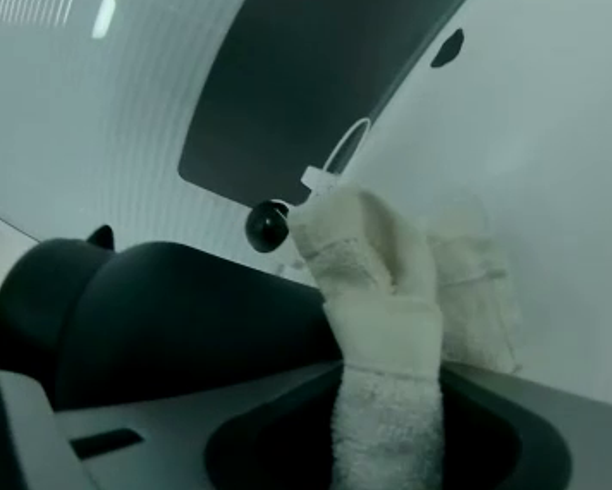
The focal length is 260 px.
distance camera to the white cloth at (382, 361) (inches) ... 3
distance to pixel (270, 217) minus distance to pixel (590, 55) (inches) ... 9
distant one of pixel (380, 167), pixel (544, 153) ... pixel (380, 167)
range to pixel (422, 116) (inches) ... 9
dist pixel (544, 153) to the white cloth at (382, 361) (inches) ... 5
